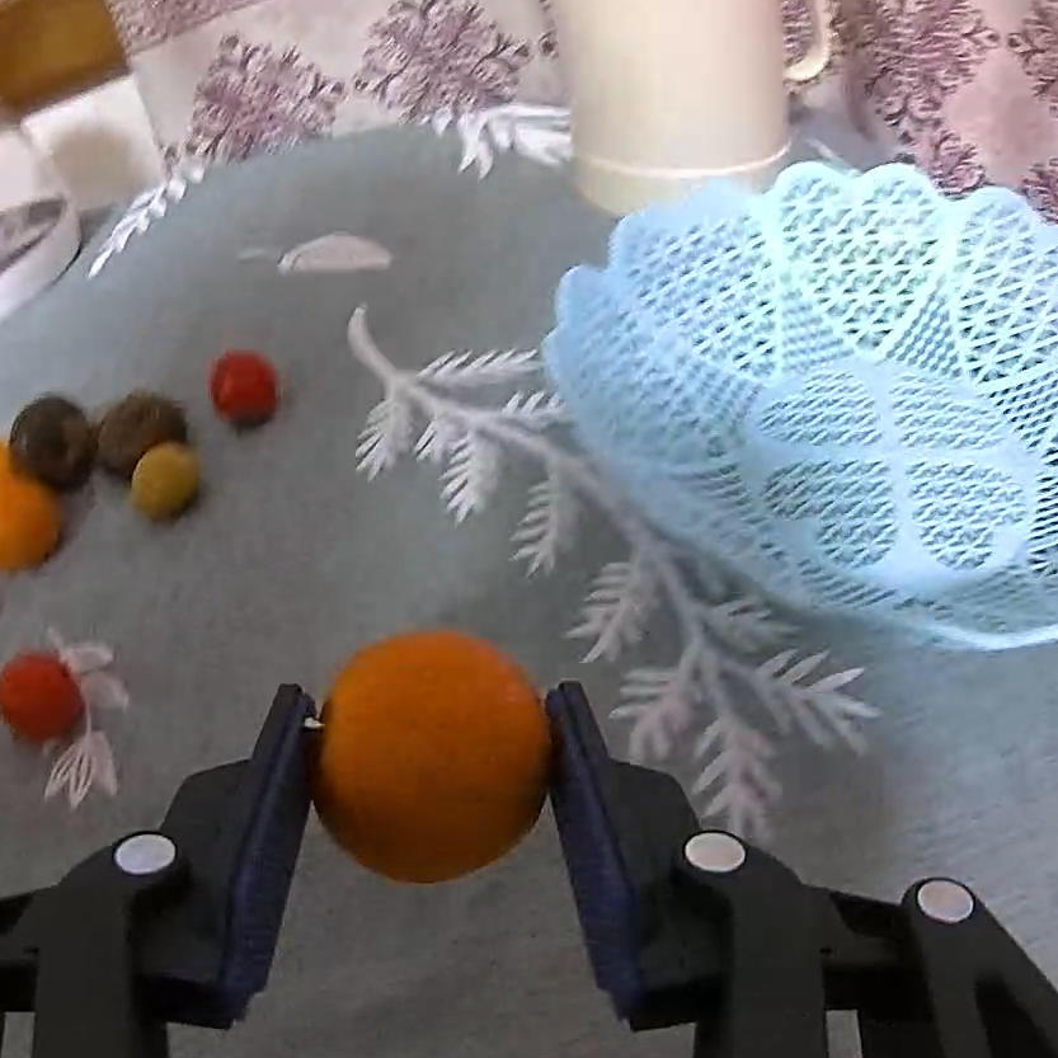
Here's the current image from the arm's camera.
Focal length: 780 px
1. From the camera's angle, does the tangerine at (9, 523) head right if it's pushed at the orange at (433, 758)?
yes
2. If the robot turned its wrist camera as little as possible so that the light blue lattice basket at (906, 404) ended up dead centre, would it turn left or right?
right
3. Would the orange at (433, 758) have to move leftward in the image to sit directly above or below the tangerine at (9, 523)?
yes
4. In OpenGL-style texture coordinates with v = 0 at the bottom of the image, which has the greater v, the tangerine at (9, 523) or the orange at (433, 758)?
the tangerine
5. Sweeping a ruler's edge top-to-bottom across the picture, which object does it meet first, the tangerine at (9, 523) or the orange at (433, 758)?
the tangerine
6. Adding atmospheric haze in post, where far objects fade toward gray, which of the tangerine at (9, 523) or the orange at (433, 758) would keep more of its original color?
the orange
